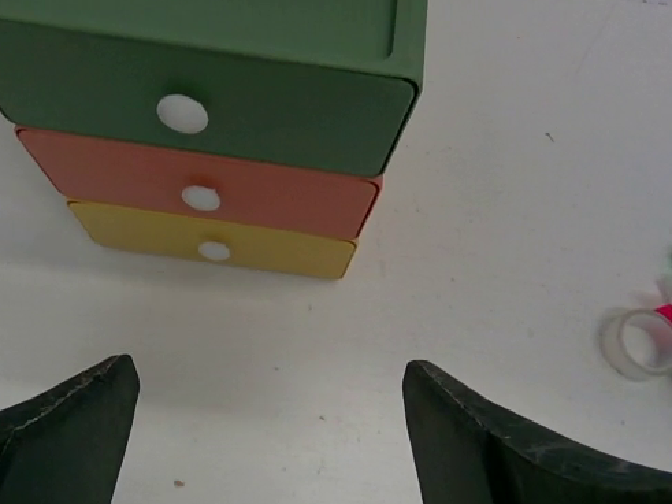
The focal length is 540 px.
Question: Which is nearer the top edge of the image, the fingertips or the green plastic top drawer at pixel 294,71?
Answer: The green plastic top drawer at pixel 294,71.

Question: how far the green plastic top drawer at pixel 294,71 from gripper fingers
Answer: Roughly 0.118 m.

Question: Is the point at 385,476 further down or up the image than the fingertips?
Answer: Down.

